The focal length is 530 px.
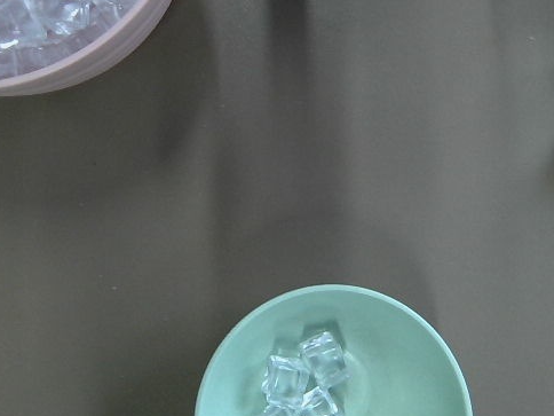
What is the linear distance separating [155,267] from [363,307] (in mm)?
127

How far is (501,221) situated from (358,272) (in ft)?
0.31

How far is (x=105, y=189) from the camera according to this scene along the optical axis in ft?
1.07

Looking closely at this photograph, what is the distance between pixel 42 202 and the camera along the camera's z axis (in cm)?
32.5

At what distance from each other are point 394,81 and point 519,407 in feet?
0.69

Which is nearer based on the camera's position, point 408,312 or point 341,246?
point 408,312

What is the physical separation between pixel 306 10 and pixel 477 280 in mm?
198

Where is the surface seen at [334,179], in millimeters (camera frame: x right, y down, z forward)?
(36, -18, 326)

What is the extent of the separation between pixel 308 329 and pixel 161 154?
13.9cm

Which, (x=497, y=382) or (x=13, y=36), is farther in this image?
(x=497, y=382)

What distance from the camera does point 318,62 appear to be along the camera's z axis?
0.33 metres

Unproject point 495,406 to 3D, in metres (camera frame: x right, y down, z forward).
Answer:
(0.131, 0.119, 0.321)

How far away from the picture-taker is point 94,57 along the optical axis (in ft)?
0.79

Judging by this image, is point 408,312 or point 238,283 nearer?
point 408,312

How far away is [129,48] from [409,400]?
0.807 ft

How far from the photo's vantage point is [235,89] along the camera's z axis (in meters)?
0.33

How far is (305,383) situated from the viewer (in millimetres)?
315

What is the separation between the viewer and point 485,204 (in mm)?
325

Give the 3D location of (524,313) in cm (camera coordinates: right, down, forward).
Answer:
(15.0, 6.4, 32.2)

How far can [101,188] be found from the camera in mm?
326

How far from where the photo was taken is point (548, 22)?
0.33 metres
